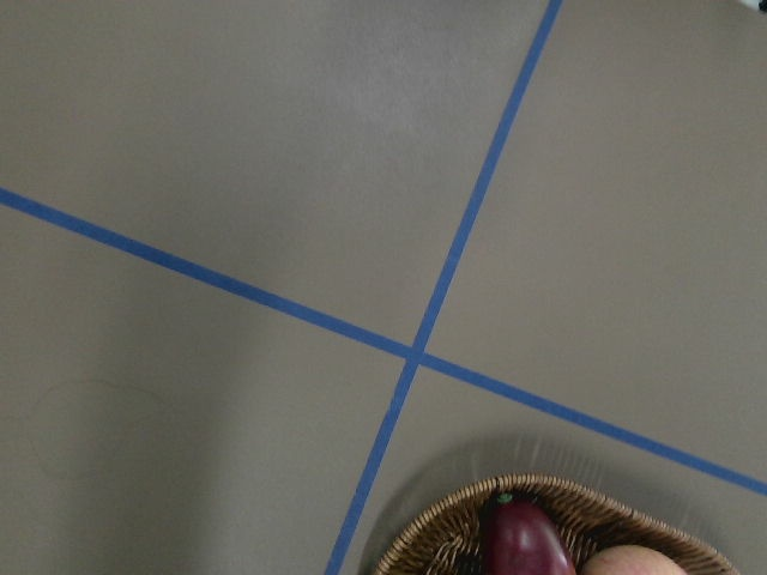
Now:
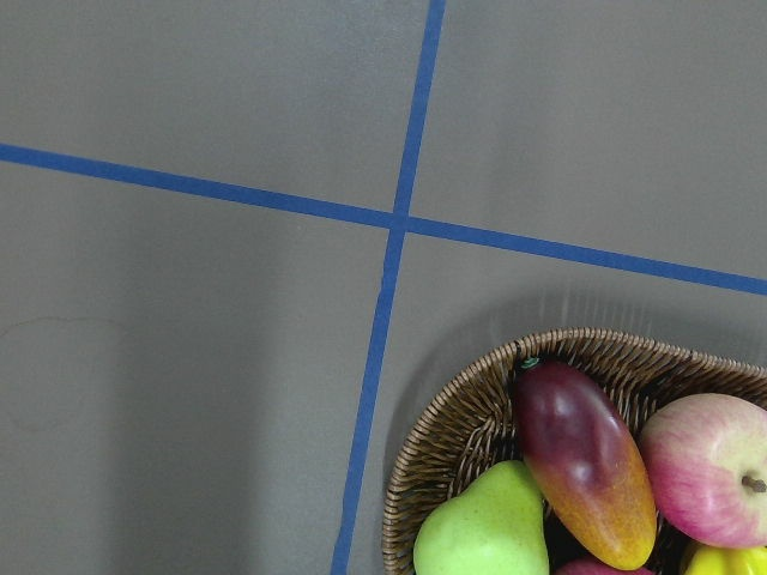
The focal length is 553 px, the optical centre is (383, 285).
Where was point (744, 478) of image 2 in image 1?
out of view
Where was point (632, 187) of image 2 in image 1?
[604, 361]
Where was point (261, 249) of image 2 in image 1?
[297, 356]
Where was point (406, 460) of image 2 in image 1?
[389, 564]
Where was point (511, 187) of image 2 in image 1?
[510, 343]
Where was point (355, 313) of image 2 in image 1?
[364, 424]
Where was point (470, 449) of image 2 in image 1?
[437, 560]
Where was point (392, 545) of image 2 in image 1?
out of view
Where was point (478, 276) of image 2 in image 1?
[471, 411]
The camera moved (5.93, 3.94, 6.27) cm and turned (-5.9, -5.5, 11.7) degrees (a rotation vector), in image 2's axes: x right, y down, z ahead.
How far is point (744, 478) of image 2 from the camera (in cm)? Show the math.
In image 1: out of view, so can't triangulate
Estimated depth ≈ 28.9 cm
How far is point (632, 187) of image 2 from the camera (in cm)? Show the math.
In image 1: (604, 361)
Lens distortion: small
Without the rotation = (604, 361) rotated by (5.9, 5.5, -11.7) degrees = (672, 252)
Parallax in y = 252 − 187 = 65 px
Pixels from centre = 252 − 285 = -33 px
Depth = (focal length × move down − pixels from centre × move ahead) ÷ parallax = (553 × 3.94 − (-33) × 6.27) ÷ 65 = (2178.82 − (-206.91)) ÷ 65 = 2385.73 ÷ 65 = 36.7 cm
